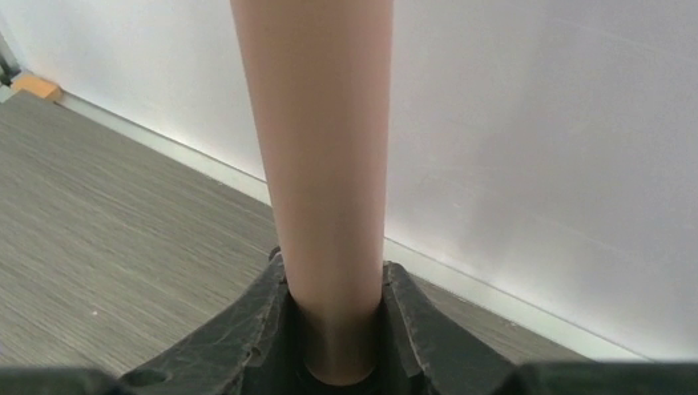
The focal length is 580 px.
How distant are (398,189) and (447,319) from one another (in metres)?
0.357

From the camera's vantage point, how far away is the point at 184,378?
0.241ft

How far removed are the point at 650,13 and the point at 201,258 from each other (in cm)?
36.8

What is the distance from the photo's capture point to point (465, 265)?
47.5 centimetres

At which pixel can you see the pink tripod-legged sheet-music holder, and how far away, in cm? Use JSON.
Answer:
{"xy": [306, 77], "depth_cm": 7.1}

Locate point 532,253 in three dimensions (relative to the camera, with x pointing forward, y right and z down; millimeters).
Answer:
(427, 137, 42)

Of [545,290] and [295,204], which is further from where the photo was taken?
[545,290]

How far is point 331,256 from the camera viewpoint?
9.8 cm

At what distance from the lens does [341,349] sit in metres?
0.121

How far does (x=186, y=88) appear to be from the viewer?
1.677 feet

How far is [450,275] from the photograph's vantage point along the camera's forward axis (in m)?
0.470

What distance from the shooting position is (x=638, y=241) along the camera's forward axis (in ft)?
1.209

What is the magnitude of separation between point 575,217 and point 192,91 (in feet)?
1.093

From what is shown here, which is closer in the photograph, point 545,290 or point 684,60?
point 684,60

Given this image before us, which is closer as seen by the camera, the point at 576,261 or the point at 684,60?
the point at 684,60

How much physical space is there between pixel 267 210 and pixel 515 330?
0.232 metres

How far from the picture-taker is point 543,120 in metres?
0.343

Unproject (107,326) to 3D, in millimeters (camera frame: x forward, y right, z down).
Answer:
(445, -188, 101)
